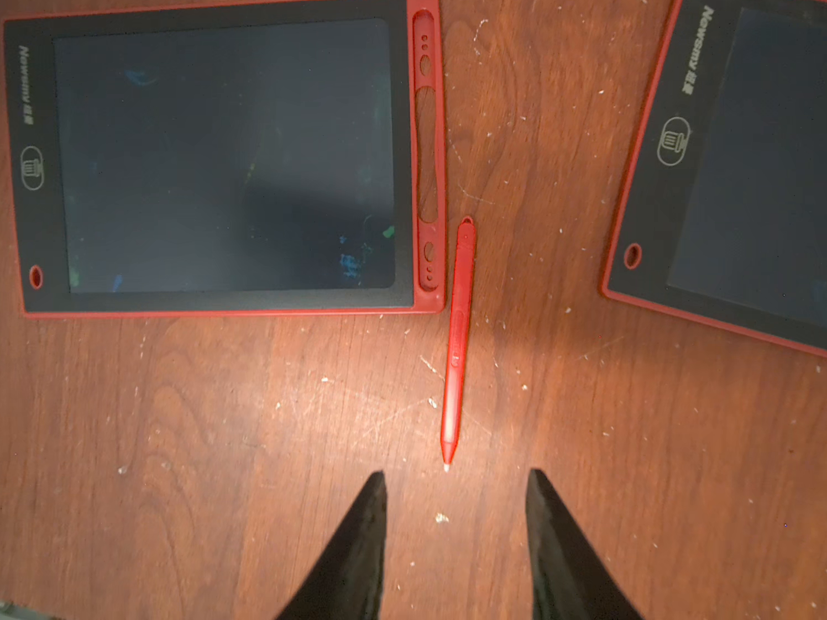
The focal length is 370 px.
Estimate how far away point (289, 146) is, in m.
0.179
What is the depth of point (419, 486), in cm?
18.7
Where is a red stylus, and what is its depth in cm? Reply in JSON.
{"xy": [468, 234], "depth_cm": 17.8}
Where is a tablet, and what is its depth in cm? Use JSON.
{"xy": [811, 227], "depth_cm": 17.4}
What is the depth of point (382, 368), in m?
0.185
